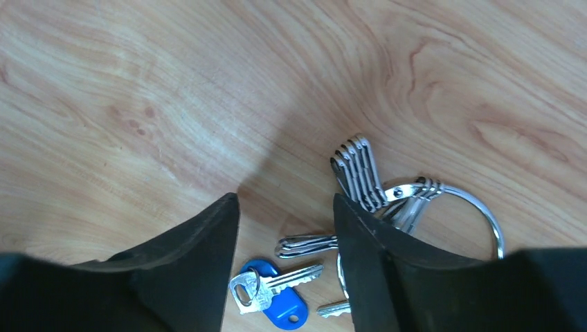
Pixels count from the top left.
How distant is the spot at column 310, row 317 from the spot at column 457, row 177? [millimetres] 110 millimetres
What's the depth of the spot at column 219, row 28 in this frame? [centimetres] 13.7 centimetres
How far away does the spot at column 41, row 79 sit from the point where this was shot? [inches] 5.9 inches
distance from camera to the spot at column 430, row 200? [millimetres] 147 millimetres
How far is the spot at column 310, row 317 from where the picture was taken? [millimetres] 169 millimetres
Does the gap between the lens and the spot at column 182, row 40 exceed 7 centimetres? Yep
